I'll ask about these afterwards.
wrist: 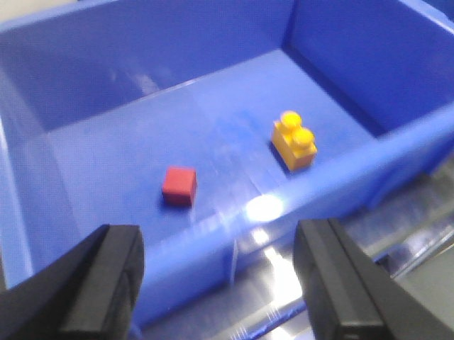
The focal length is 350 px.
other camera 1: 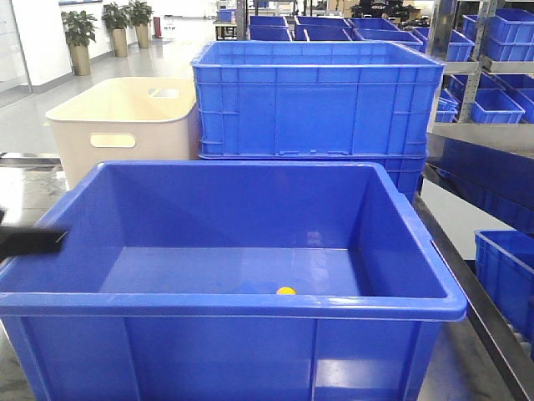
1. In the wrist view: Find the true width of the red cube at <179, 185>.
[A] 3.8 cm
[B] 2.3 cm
A
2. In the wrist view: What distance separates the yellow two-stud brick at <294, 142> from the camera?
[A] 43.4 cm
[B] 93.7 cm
A
